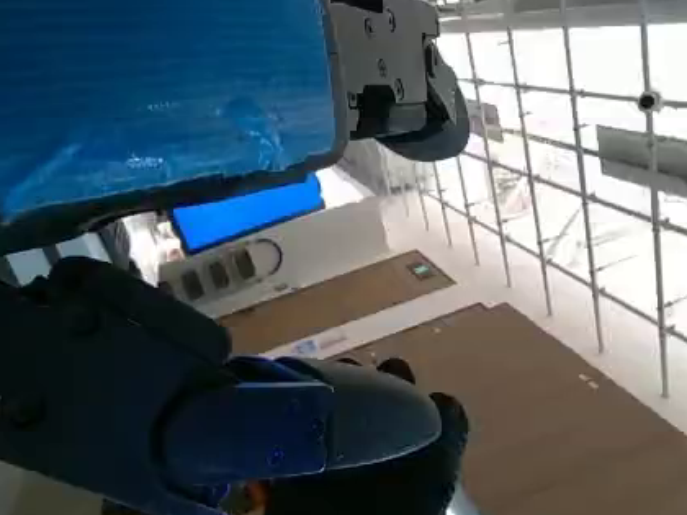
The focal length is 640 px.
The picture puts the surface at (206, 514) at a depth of 8.0 cm.
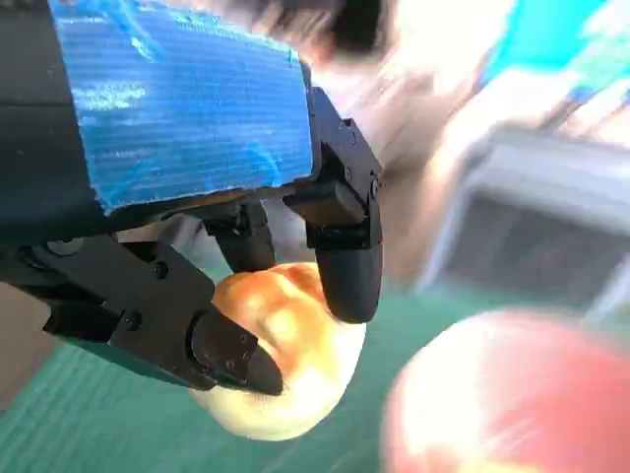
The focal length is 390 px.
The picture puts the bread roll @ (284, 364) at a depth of 12.7 cm.
